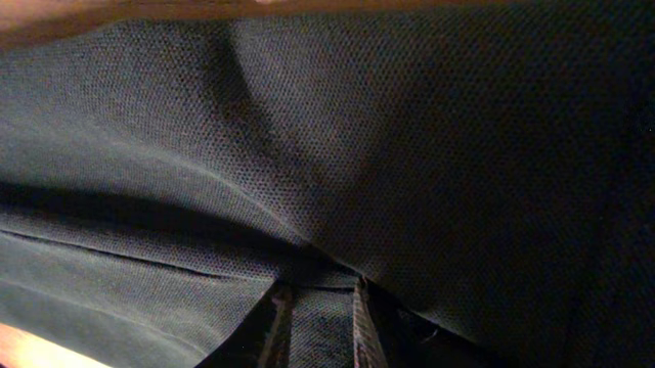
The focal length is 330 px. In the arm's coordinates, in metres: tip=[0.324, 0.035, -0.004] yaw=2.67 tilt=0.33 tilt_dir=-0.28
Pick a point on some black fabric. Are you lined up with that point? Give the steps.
Black fabric: pixel (417, 144)
Spot straight below the gripper: (323, 304)
Offset right in the image ~ 0.019 m
Offset up in the image ~ 0.050 m
Image right, in the arm's axes = (cos(yaw), sin(yaw)) = (cos(2.67), sin(2.67)) = (-0.891, 0.454)
Image up, in the arm's axes = (-sin(yaw), cos(yaw)) = (-0.454, -0.891)
Move = offset right * image right + offset up * image up = 0.019 * (-0.891, 0.454) + 0.050 * (-0.454, -0.891) = (-0.040, -0.036) m
Goal = tip + move = (0.324, 0.035) + (-0.040, -0.036) = (0.284, -0.001) m
Distance to move = sqrt((-0.040)**2 + (-0.036)**2) = 0.054 m
Lined up (within 0.02 m)? 0.054 >= 0.02, so no
